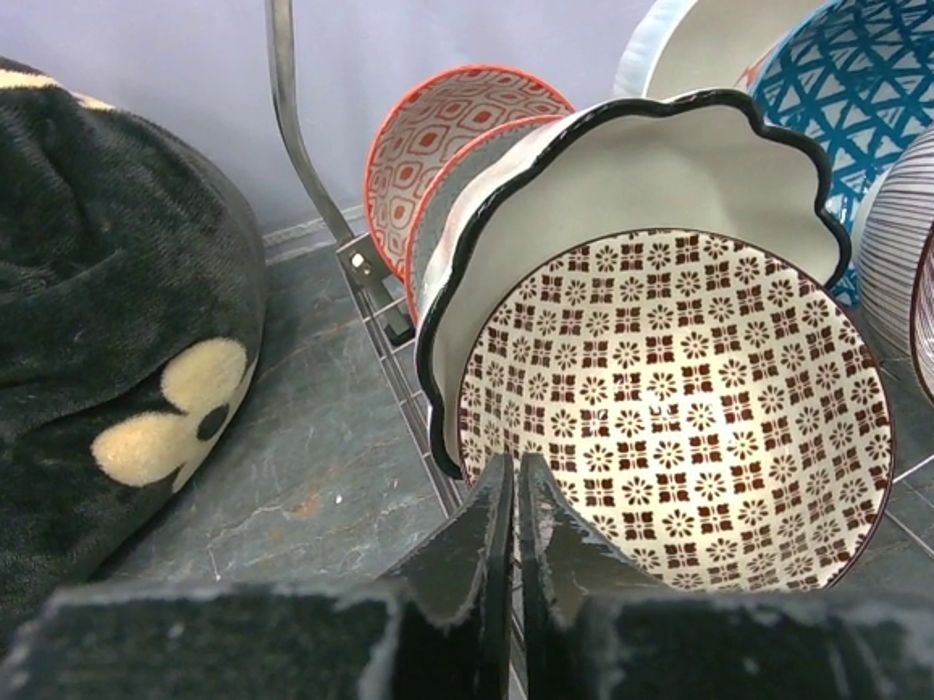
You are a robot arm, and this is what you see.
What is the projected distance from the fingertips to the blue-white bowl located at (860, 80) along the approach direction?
approx. 15.2 centimeters
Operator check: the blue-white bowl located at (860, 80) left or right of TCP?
right
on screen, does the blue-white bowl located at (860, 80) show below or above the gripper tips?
above
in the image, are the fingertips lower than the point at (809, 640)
no
